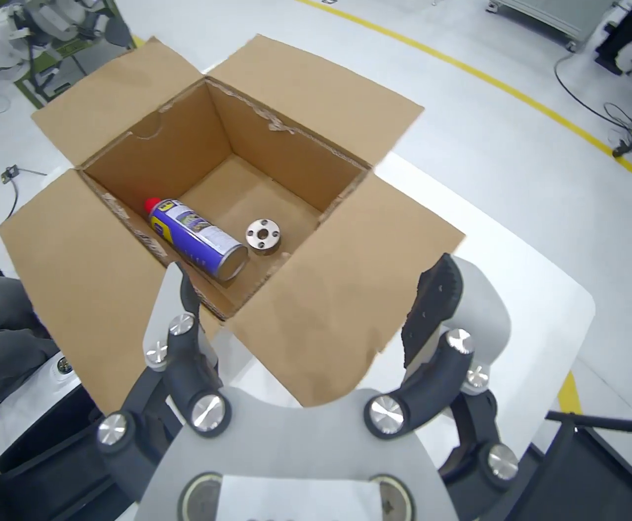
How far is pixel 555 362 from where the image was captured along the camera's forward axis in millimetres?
328

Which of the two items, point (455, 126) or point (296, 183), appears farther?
point (455, 126)

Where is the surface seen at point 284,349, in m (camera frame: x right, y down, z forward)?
(-0.021, 0.086, 0.208)

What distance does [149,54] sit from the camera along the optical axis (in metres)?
0.347

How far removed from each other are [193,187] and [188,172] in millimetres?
35

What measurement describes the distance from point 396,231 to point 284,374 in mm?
176

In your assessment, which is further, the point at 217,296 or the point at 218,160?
the point at 218,160

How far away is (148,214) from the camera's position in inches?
15.93

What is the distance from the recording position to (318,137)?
0.298 meters

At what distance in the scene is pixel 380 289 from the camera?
0.739 feet

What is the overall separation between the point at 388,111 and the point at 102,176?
0.404m

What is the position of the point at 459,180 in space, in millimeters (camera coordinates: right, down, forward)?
(842, -399, 1268)

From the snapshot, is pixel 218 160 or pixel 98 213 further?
pixel 218 160

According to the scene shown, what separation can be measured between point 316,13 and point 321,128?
2705 mm

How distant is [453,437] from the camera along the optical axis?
303mm

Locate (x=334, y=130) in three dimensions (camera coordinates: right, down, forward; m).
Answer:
(0.033, -0.153, 0.294)

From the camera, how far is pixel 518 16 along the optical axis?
2.085m

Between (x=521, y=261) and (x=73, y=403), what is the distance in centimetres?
101.4

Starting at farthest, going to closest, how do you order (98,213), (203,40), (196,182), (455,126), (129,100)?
1. (203,40)
2. (455,126)
3. (196,182)
4. (129,100)
5. (98,213)

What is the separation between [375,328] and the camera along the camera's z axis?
21.3 centimetres

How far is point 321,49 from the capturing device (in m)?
1.799

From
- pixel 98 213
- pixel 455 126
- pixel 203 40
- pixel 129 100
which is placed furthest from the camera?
pixel 203 40

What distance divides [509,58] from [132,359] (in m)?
2.955
